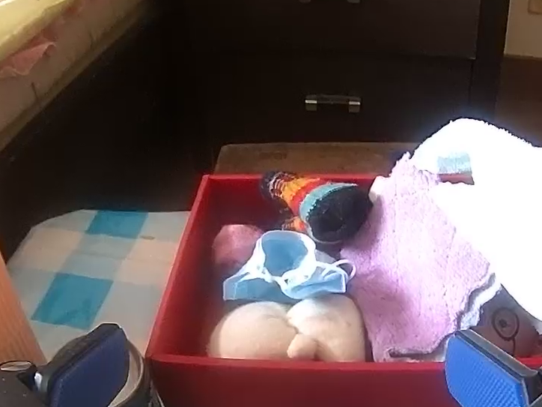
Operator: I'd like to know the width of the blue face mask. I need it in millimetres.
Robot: about 70 millimeters
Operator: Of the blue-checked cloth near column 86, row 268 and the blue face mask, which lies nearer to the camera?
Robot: the blue face mask
